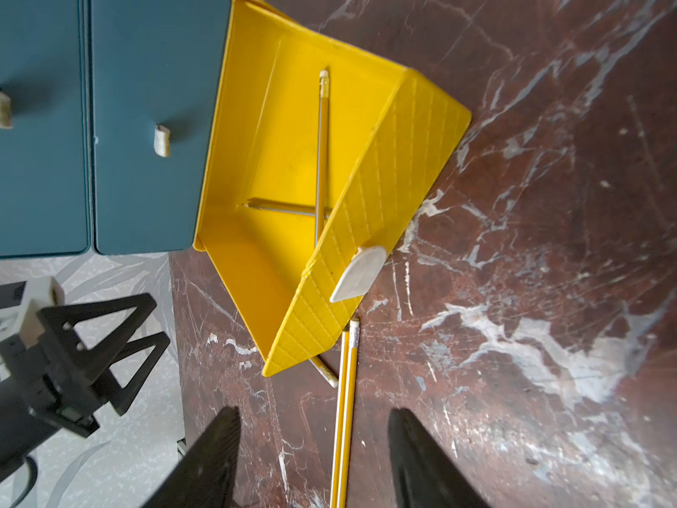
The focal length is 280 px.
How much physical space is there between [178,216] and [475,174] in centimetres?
21.4

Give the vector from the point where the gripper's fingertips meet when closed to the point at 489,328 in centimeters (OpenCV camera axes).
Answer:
(8.6, -1.5, 6.3)

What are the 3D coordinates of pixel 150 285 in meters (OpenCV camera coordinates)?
(-0.433, 0.068, 0.618)

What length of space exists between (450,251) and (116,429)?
0.729 m

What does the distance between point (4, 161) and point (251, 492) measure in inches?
16.15

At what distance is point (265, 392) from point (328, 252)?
24.6cm

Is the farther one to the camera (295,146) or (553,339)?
(295,146)

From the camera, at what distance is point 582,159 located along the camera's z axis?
0.130m

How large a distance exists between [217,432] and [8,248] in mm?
216

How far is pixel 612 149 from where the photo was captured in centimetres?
12.4

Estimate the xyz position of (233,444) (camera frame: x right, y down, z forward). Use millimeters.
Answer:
(-33, 56, 87)

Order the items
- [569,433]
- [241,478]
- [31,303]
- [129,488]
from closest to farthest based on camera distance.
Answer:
[569,433]
[31,303]
[241,478]
[129,488]

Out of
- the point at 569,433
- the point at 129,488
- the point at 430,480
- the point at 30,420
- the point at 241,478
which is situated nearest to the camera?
the point at 430,480

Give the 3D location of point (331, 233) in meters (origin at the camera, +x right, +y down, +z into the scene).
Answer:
(-0.005, -0.009, 0.142)

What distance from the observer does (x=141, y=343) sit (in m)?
0.296

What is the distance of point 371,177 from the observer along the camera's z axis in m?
0.134

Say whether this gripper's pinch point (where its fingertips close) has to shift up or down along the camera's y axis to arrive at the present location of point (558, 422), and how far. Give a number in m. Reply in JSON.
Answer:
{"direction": "down", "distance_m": 0.020}

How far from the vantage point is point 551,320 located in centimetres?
14.0

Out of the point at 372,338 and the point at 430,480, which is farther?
the point at 372,338

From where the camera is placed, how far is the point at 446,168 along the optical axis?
0.553 feet

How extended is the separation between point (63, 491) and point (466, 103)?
2.707 feet

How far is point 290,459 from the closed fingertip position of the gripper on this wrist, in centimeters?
25.5

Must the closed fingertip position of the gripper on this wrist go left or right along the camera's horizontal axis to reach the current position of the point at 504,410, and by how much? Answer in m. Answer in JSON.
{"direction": "right", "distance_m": 0.092}

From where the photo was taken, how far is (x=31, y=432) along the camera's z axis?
0.195 m

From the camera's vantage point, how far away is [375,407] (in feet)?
0.702

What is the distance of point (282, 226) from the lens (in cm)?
27.3

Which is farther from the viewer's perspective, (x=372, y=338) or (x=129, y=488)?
(x=129, y=488)
